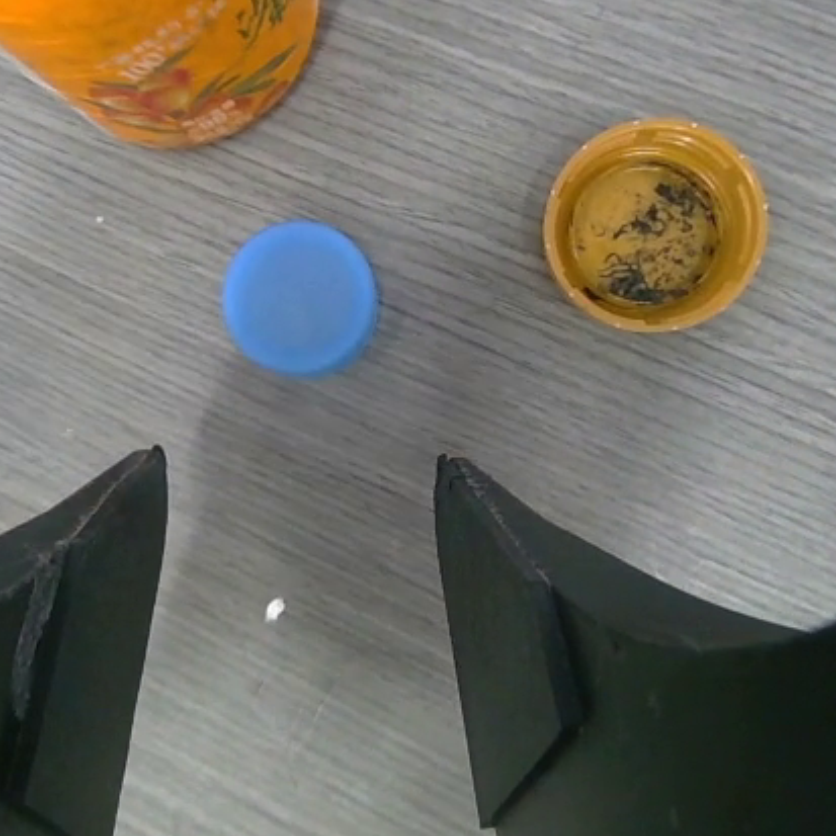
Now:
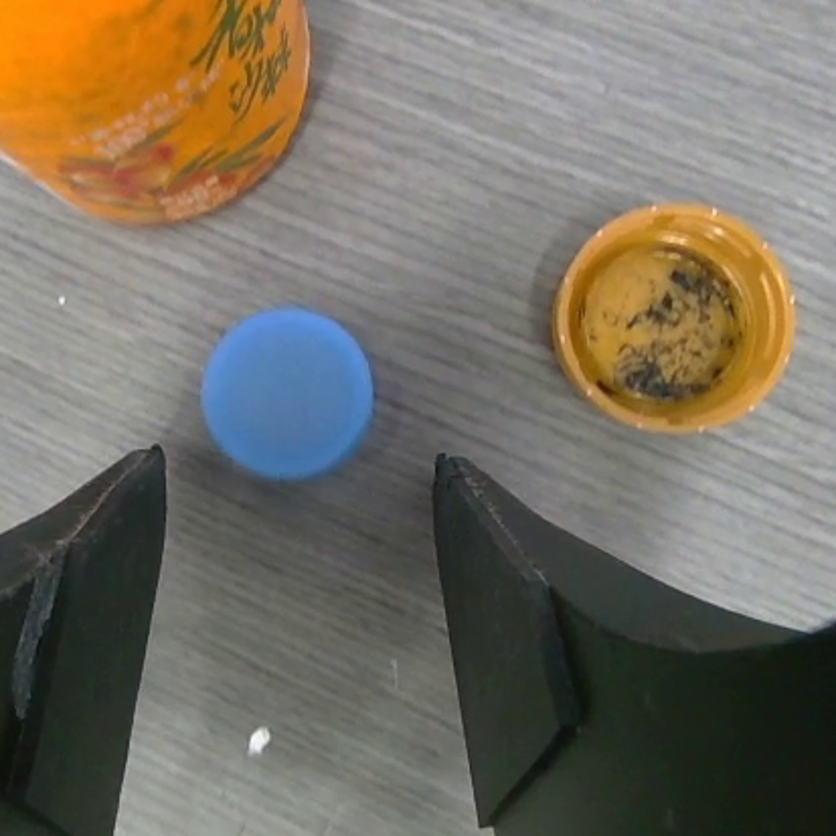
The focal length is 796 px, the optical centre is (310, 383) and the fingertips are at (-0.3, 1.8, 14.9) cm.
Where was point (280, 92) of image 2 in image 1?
[288, 20]
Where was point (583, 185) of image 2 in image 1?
[576, 104]
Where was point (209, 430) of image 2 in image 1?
[230, 333]
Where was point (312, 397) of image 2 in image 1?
[320, 303]
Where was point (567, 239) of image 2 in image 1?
[559, 155]
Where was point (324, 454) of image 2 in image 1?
[333, 355]
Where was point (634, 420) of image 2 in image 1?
[616, 321]
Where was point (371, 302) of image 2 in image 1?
[376, 217]
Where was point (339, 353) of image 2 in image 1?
[345, 262]
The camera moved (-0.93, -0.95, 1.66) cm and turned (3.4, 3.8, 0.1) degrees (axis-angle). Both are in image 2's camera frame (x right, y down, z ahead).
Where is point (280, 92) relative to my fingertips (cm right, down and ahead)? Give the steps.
Match in image 1: (288, 20)
Lens distortion: small
With the camera's turn undone = (288, 20) rotated by (-3.4, -3.8, -0.1) degrees = (236, 74)
Parallax in x = 236 - 280 = -44 px
Pixels from centre = 236 - 310 = -74 px
Depth = (focal length * move right - pixels from centre * move ahead) / parallax = (796 * (-0.93) - (-74) * 1.66) / (-44) = (-740.28 - (-122.84)) / (-44) = -617.44 / (-44) = 14.0 cm
Right of the camera = (x - centre x) * depth / focal length = (280 - 310) * 14.0 / 796 = -0.5 cm
Down from the camera = (y - centre y) * depth / focal length = (92 - 383) * 14.0 / 796 = -5.1 cm
From the fingertips = (right, down, depth) - fingertips = (-0.5, -5.1, 14.0) - (-0.3, 1.8, 14.9) = (-0.2, -6.9, -0.9) cm
Is that point where the fingertips would close? no
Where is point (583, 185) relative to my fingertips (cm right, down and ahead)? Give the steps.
Match in image 1: (576, 104)
Lens distortion: small
With the camera's turn undone = (576, 104) rotated by (-3.4, -3.8, -0.1) degrees = (514, 160)
Parallax in x = 514 - 583 = -69 px
Pixels from centre = 514 - 310 = 204 px
Depth = (focal length * move right - pixels from centre * move ahead) / parallax = (796 * (-0.93) - 204 * 1.66) / (-69) = (-740.28 - 338.64) / (-69) = -1078.92 / (-69) = 15.6 cm
Right of the camera = (x - centre x) * depth / focal length = (583 - 310) * 15.6 / 796 = 5.4 cm
Down from the camera = (y - centre y) * depth / focal length = (185 - 383) * 15.6 / 796 = -3.9 cm
From the fingertips = (right, down, depth) - fingertips = (5.4, -3.9, 15.6) - (-0.3, 1.8, 14.9) = (5.7, -5.7, 0.7) cm
Is that point where the fingertips would close? no
